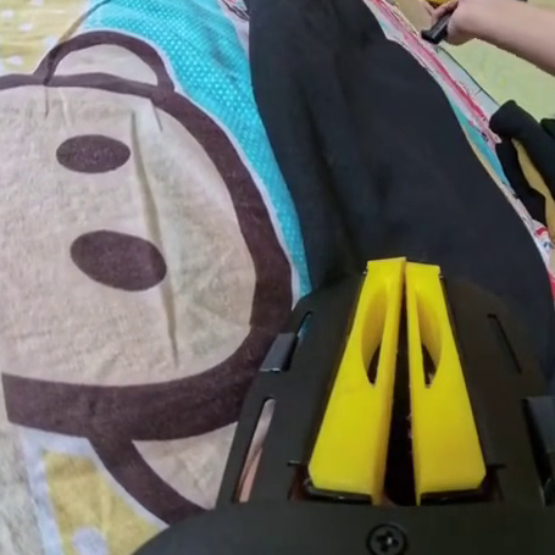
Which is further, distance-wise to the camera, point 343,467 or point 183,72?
point 183,72

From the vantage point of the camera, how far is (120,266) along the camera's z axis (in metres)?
0.096

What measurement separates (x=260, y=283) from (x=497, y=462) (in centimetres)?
8.8

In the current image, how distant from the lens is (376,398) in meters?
0.074

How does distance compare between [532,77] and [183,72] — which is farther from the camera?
[532,77]

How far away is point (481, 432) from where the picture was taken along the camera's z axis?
5.9 centimetres

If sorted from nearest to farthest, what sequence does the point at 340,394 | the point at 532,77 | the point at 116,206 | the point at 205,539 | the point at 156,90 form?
the point at 205,539
the point at 340,394
the point at 116,206
the point at 156,90
the point at 532,77

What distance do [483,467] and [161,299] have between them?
0.294ft

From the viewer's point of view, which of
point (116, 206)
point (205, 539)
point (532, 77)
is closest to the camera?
point (205, 539)

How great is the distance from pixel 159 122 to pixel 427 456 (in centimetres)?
14.5

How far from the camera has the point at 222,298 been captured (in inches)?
4.25

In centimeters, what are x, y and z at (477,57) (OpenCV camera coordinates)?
(113.6, -141.7, 163.6)

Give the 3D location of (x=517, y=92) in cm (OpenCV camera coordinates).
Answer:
(134.8, -115.8, 152.6)

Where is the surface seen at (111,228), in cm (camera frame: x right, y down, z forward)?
(-5.0, -1.4, 10.1)

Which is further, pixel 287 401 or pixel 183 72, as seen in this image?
pixel 183 72

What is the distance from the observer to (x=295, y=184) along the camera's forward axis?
15.7 cm

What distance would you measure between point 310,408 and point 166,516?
0.043 metres

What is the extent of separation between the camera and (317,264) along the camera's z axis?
0.138 metres

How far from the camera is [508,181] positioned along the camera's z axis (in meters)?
0.613

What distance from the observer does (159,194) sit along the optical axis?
11.6 centimetres

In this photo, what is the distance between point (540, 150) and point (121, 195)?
770 millimetres

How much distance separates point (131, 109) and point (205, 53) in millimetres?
83

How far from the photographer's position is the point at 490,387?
2.62 inches
